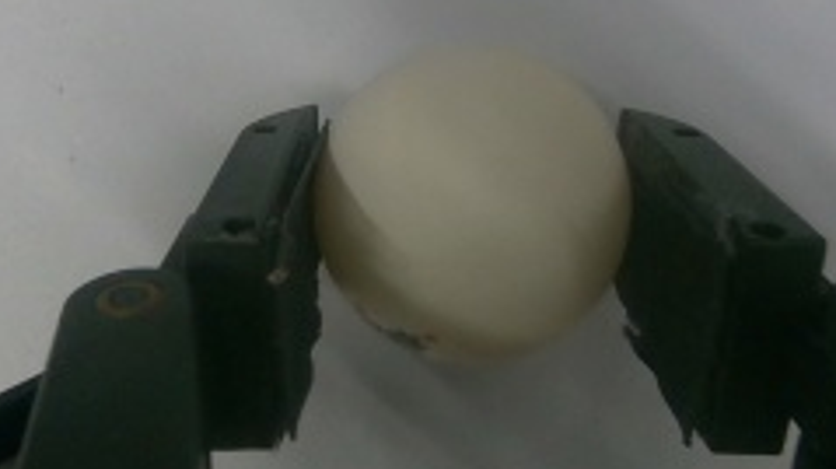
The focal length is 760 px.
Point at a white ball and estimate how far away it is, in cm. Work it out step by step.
Pixel: (470, 180)
Edge pixels: (316, 204), (627, 204)
Size in pixels = 627 - 316 = 311 px
Actual size ≈ 3.6 cm
Distance = focal length * actual size / size in pixels = 760 * 3.6 / 311 = 8.8 cm
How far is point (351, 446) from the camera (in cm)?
11.6
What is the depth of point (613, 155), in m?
0.09
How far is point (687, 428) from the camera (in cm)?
7.8
